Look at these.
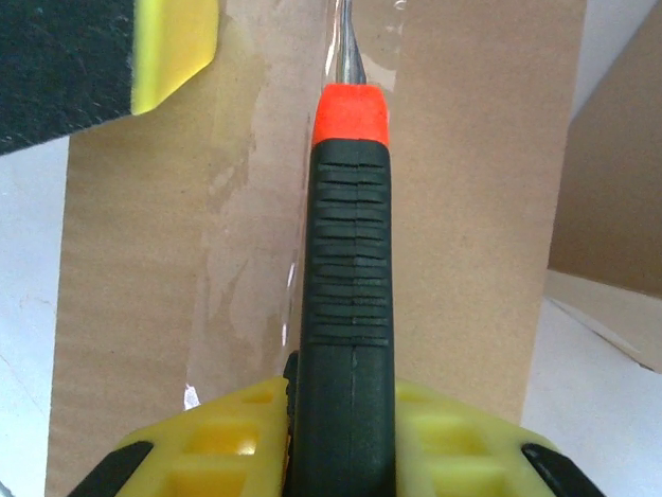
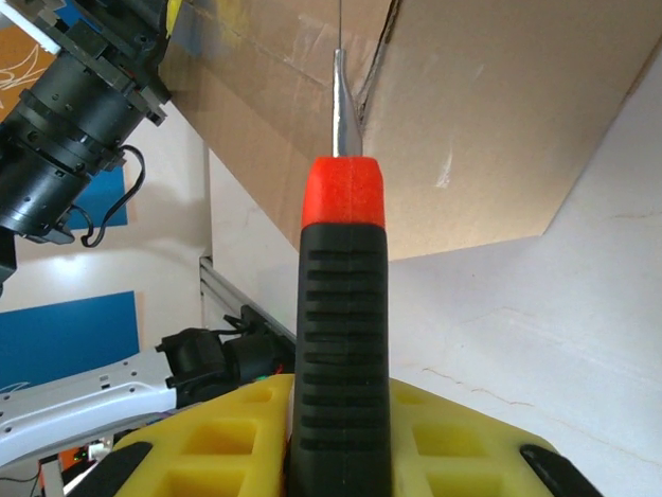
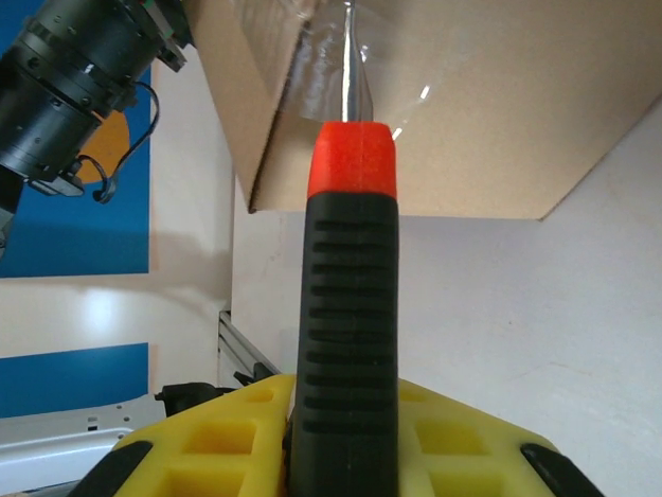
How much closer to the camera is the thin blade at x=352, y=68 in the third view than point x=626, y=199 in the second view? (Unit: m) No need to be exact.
0.13
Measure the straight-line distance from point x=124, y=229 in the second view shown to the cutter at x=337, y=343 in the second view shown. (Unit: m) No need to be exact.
0.75
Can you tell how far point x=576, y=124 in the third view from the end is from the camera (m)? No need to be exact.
0.25
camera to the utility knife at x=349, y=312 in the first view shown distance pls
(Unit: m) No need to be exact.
0.06
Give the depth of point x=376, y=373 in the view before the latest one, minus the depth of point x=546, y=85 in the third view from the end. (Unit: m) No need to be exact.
-0.05
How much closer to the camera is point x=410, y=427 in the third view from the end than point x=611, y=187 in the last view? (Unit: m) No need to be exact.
0.12
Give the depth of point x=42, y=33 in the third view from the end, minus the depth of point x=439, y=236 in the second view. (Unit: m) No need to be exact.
-0.12
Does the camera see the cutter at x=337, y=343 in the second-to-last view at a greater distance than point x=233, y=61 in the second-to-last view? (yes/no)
no
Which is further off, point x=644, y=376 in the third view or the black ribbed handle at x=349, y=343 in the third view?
point x=644, y=376 in the third view
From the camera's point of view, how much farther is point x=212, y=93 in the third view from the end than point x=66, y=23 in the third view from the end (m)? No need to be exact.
0.04
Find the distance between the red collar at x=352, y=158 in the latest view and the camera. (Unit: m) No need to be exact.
0.07
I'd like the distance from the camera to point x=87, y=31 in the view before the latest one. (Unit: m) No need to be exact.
0.23
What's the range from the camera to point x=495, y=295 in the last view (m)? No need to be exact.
0.25
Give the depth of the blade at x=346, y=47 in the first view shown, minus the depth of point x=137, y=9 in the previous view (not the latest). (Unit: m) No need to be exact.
-0.12
